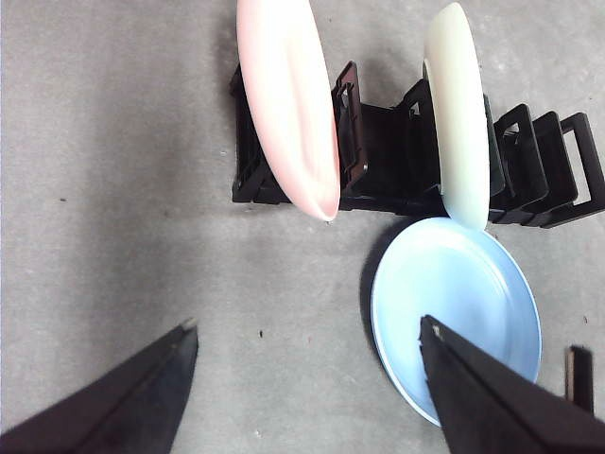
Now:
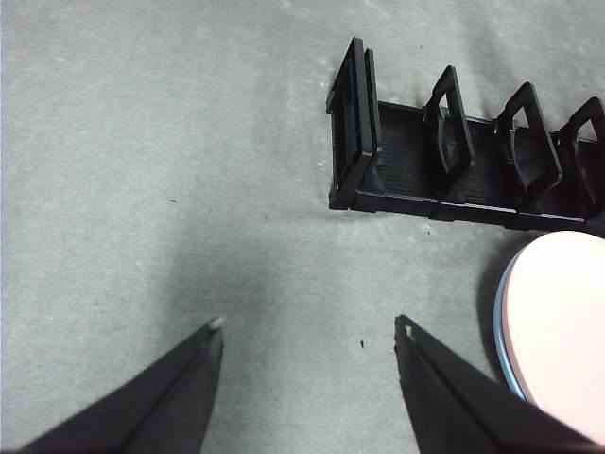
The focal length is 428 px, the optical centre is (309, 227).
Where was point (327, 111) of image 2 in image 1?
[231, 94]
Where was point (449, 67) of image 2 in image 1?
[351, 63]
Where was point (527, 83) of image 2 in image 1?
[423, 80]
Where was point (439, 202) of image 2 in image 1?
hidden
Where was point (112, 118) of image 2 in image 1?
out of view
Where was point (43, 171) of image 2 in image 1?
out of view
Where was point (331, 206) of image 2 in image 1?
[234, 199]
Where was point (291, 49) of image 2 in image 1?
[192, 19]
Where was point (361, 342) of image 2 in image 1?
[260, 333]
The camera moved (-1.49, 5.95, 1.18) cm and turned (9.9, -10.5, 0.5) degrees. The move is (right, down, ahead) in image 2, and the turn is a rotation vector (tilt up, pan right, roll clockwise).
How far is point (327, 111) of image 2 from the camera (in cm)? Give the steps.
Match in image 1: (231, 94)
Lens distortion: small
Corrected for the turn = (231, 94) rotated by (-9.9, 10.5, -0.5) degrees = (311, 174)
Parallax in y = 174 - 111 = 63 px
Pixels from centre = 174 - 227 = -53 px
Depth = (focal length * move down - pixels from centre * move ahead) / parallax = (428 * 5.95 - (-53) * 1.18) / 63 = (2546.6 - (-62.54)) / 63 = 2609.14 / 63 = 41.4 cm
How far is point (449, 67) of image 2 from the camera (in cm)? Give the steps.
Match in image 1: (351, 63)
Lens distortion: small
Corrected for the turn = (351, 63) rotated by (-9.9, 10.5, -0.5) degrees = (427, 139)
Parallax in y = 139 - 67 = 72 px
Pixels from centre = 139 - 227 = -88 px
Depth = (focal length * move down - pixels from centre * move ahead) / parallax = (428 * 5.95 - (-88) * 1.18) / 72 = (2546.6 - (-103.84)) / 72 = 2650.44 / 72 = 36.8 cm
